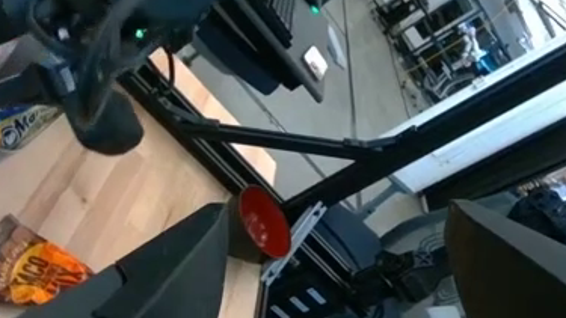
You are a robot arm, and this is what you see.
Prompt: how much do i slide the jaws over and up or down so they're lined up on the printed food packet @ [21, 269]
[cm]
Response: left: 25.2 and down: 20.1

Prompt: What's the range from the camera to the printed food packet @ [21, 269], in cm?
Response: 42.8

